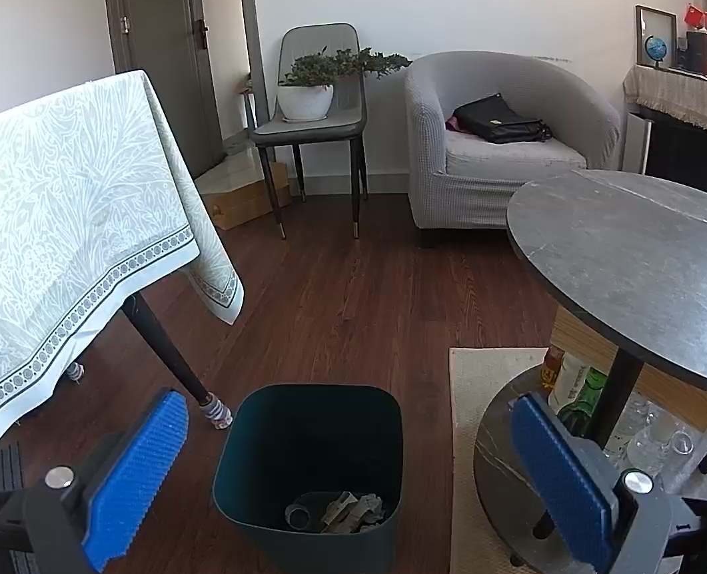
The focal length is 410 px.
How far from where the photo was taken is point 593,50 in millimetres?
1386

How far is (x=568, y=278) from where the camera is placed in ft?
1.007

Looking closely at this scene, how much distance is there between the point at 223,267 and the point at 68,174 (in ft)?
1.016

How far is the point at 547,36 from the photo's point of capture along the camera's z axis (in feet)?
4.608

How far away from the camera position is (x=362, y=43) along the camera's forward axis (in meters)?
1.564

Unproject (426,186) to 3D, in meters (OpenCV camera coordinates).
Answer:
(0.230, -0.316, 1.252)

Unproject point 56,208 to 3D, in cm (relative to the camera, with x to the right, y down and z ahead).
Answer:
(-32.1, -8.4, 35.3)

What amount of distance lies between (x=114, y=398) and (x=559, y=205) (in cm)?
106.9

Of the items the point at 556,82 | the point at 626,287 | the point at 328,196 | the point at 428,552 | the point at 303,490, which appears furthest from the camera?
the point at 328,196

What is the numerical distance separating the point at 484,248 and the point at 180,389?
3.606ft

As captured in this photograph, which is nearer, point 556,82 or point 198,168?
point 556,82

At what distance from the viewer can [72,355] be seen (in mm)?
377

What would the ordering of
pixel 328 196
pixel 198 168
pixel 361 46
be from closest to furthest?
pixel 361 46 → pixel 328 196 → pixel 198 168

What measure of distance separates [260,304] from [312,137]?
61.2 centimetres

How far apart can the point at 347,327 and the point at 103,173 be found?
31.24 inches

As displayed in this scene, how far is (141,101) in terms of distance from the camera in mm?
454

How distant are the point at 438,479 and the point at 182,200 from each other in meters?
0.657

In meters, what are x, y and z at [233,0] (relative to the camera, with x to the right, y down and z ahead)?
(-0.894, -2.147, 2.428)

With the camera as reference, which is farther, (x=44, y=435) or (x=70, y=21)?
(x=70, y=21)

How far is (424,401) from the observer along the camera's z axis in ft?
2.848

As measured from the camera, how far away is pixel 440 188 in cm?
123.7

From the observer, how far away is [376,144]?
5.923 ft

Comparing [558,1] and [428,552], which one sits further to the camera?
[558,1]
